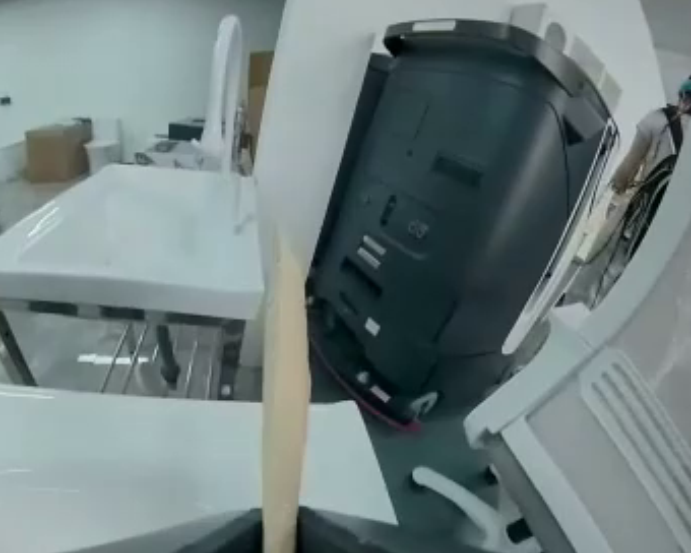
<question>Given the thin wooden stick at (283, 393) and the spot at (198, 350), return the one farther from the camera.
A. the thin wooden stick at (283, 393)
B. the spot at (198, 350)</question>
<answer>B.</answer>
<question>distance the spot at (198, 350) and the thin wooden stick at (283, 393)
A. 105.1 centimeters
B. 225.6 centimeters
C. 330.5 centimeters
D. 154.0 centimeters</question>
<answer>A.</answer>
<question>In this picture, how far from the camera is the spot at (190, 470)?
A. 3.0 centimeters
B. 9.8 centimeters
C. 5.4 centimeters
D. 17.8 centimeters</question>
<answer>D.</answer>
